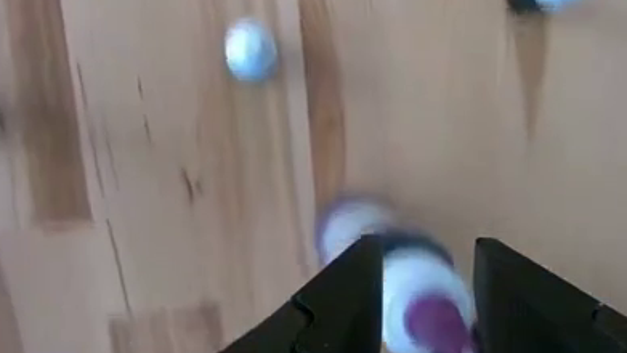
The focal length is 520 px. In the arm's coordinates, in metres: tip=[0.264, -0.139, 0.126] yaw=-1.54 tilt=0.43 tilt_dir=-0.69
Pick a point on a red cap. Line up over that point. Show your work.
Red cap: at (435, 323)
Where the gripper would land: (334, 211)
Error right in the picture ~ 0.007 m
Error up in the picture ~ -0.019 m
Picture right, in the arm's axes = (cos(yaw), sin(yaw)) = (cos(-1.54), sin(-1.54)) = (0.031, -1.000)
Picture up, in the arm's axes = (-sin(yaw), cos(yaw)) = (1.000, 0.031)
Move = error right * picture right + error up * picture up = 0.007 * (0.031, -1.000) + (-0.019) * (1.000, 0.031) = (-0.019, -0.008) m
Goal = tip + move = (0.264, -0.139) + (-0.019, -0.008) = (0.245, -0.147) m
Distance to move = sqrt((-0.019)**2 + (-0.008)**2) = 0.021 m
Already lined up (within 0.02 m)? 0.021 >= 0.02, so no
